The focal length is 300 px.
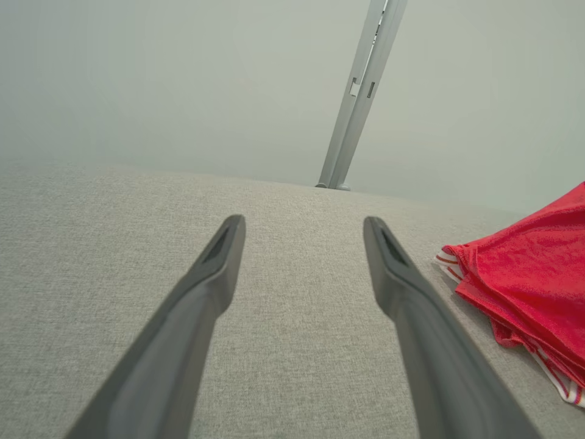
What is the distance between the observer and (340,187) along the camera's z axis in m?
0.787

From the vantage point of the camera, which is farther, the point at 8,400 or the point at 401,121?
the point at 401,121

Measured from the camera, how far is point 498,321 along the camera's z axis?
0.263 metres

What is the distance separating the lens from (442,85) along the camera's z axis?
2.198 ft

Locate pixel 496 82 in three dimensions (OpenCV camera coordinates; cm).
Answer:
(48.6, -32.5, 68.2)

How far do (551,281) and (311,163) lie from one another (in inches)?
21.04

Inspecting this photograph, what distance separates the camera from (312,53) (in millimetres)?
589

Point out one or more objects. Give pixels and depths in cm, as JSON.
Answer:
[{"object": "garment", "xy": [559, 275], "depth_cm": 27.0}]

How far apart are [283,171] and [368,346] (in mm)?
555

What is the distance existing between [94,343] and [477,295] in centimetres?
31.1

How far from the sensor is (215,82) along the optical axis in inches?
23.15

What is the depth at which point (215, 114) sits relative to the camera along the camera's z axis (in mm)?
624

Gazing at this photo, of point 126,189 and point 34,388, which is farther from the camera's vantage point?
point 126,189

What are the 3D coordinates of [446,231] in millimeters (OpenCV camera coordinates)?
(207, 17, 397)

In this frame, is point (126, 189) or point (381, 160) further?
point (381, 160)

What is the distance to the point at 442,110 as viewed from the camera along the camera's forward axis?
705mm

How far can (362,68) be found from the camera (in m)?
0.624

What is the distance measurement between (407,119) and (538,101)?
1.143 ft
